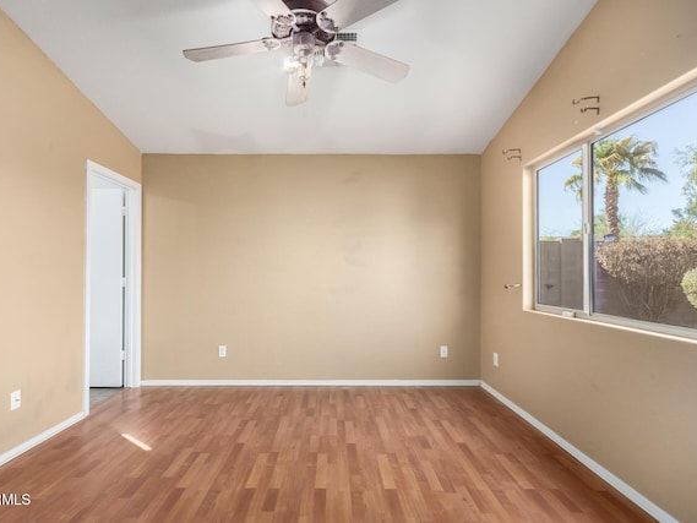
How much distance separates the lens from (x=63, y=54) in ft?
9.69

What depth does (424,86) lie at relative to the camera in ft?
11.2

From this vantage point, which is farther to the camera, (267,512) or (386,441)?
(386,441)

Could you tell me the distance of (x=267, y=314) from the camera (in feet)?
14.6

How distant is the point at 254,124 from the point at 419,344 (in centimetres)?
268

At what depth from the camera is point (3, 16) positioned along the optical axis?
102 inches

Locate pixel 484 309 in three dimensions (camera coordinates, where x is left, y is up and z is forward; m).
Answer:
(-1.37, -0.48, 4.45)

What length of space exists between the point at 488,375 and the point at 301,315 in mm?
1930

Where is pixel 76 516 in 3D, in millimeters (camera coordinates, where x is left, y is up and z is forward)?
(1266, -1185, 1996)

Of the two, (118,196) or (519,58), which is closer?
(519,58)

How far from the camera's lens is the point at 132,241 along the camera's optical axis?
4.31 meters

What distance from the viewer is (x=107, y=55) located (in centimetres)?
299

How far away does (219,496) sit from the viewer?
219 centimetres

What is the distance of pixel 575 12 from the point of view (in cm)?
267

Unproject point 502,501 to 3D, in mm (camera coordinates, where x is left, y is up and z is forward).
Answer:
(-761, -1187, 2184)

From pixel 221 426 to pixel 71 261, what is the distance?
67.1 inches

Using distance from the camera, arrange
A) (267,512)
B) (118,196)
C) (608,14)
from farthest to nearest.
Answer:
1. (118,196)
2. (608,14)
3. (267,512)

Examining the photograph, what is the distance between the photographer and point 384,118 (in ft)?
12.7

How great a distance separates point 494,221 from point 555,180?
3.24ft

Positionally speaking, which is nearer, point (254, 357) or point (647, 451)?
point (647, 451)

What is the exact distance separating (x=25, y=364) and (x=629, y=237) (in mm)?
3752

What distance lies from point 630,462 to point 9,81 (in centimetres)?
413

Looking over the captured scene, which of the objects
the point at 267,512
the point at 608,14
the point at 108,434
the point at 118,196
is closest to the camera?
the point at 267,512
